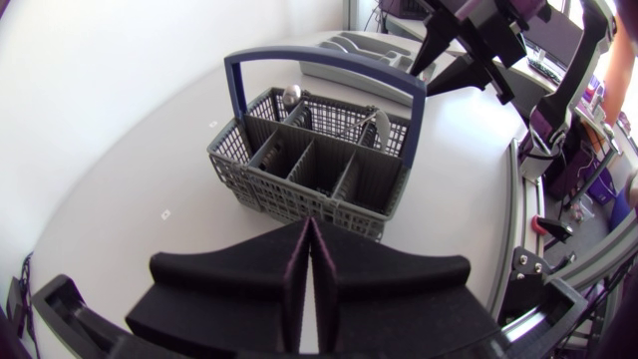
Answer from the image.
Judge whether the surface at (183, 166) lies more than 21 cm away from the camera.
Yep.

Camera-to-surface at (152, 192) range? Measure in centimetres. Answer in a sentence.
Judging by eye, the surface at (152, 192) is 35.8 cm from the camera.

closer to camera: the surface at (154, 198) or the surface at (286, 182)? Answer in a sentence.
Between the surface at (154, 198) and the surface at (286, 182), the one that comes first in depth is the surface at (286, 182).

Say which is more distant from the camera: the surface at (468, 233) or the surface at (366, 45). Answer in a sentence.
In this photo, of the surface at (468, 233) and the surface at (366, 45), the more distant one is the surface at (366, 45).

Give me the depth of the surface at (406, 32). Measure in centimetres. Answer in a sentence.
The surface at (406, 32) has a depth from the camera of 104.8 cm.

